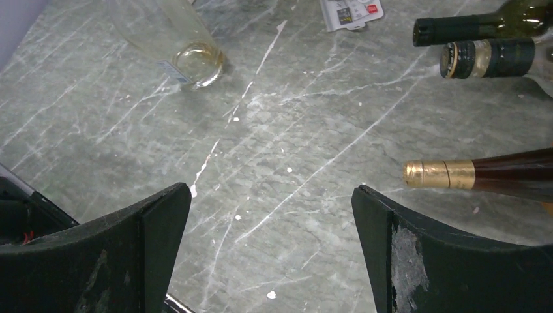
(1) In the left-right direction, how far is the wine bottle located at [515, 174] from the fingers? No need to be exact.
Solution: Right by 221 mm.
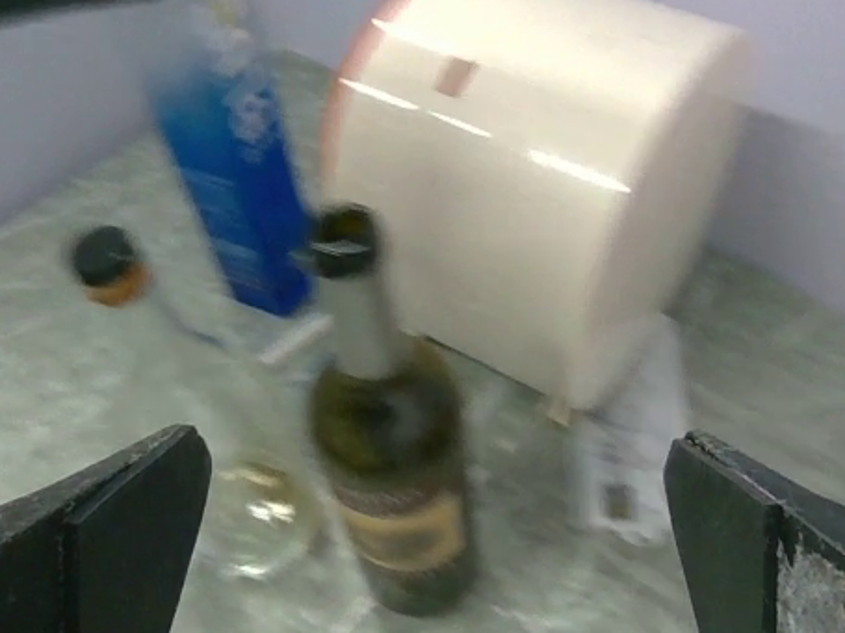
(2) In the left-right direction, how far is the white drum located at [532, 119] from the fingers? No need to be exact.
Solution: Right by 36 mm.
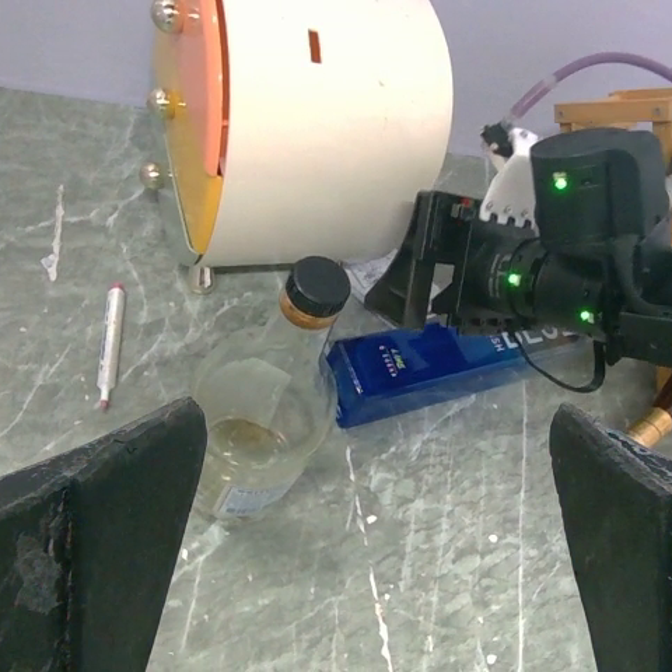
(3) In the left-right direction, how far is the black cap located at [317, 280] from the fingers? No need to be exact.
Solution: Left by 32 mm.
